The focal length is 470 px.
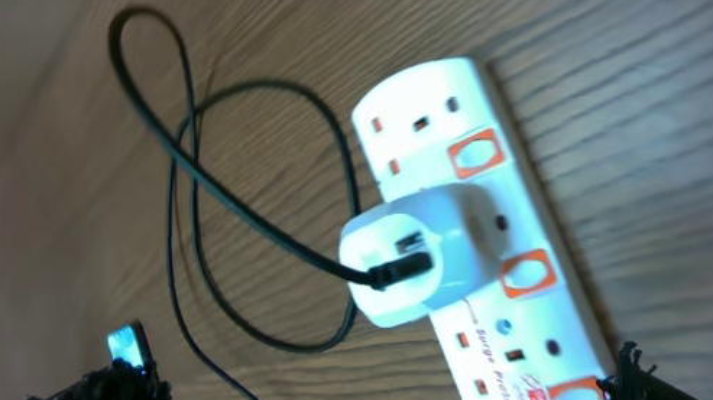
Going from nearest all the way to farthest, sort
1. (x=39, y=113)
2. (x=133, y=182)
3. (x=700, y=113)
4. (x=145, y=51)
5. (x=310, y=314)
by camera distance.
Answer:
(x=700, y=113)
(x=310, y=314)
(x=145, y=51)
(x=133, y=182)
(x=39, y=113)

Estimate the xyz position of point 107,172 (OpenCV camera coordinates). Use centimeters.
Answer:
(-25.0, -2.7, 48.7)

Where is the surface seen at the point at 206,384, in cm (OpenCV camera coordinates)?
(-13.2, 16.3, 41.3)

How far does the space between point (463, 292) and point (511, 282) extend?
27mm

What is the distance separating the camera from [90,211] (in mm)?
527

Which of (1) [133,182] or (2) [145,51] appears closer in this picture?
(2) [145,51]

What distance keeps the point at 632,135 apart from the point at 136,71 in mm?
397

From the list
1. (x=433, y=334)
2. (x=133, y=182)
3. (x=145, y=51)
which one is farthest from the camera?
(x=133, y=182)

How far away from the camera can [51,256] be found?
0.631m

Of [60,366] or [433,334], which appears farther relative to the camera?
[60,366]

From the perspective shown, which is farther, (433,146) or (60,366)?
(60,366)

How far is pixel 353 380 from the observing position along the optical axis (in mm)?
293

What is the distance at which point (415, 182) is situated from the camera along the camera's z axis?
0.701ft

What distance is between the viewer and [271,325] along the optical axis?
341 mm

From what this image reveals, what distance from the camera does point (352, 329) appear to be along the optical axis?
0.947 ft

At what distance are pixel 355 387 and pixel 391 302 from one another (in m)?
0.130

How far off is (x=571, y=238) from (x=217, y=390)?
1.080 ft

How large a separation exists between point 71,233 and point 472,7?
0.546m

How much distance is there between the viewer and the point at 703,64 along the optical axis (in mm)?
160

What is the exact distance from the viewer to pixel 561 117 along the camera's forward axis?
194mm

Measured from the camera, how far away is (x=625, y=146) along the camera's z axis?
0.179 meters

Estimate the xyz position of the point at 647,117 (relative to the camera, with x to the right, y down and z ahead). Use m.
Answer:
(0.111, -0.032, 0.173)

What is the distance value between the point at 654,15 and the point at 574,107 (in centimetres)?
4.2
